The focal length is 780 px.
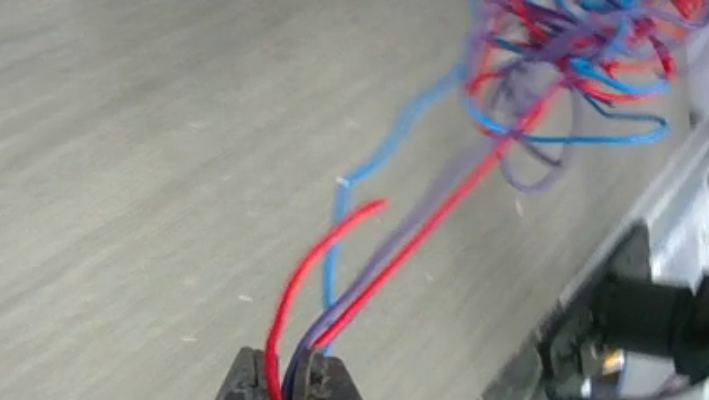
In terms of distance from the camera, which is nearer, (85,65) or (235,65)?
(85,65)

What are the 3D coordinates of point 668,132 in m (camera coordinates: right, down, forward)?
(0.292, -0.062, 0.756)

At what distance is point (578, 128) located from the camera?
59.6 centimetres

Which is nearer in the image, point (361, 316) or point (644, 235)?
point (361, 316)

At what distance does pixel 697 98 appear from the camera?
824 mm

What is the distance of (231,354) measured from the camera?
13.02 inches

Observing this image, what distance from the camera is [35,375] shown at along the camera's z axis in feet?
0.845

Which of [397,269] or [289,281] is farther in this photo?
[397,269]

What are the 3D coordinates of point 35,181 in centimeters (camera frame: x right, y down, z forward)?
(-10.7, -0.6, 25.5)

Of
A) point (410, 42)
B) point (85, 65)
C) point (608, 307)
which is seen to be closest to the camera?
point (85, 65)

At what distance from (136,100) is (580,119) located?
396 mm

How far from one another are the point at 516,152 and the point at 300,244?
212mm

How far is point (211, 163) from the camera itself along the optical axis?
12.46 inches

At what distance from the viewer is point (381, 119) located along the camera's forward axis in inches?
15.90

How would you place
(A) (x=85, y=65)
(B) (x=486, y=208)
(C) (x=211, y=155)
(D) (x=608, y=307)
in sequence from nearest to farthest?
(A) (x=85, y=65) → (C) (x=211, y=155) → (B) (x=486, y=208) → (D) (x=608, y=307)

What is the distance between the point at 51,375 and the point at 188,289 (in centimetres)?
6.6

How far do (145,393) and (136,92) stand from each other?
0.115 meters

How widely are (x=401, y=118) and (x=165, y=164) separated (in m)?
0.156

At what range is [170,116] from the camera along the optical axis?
0.298m

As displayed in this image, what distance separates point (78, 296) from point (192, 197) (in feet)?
0.203

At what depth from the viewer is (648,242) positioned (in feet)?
2.362

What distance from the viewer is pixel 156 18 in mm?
291

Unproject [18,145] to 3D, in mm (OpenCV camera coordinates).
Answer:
(-110, -18, 250)
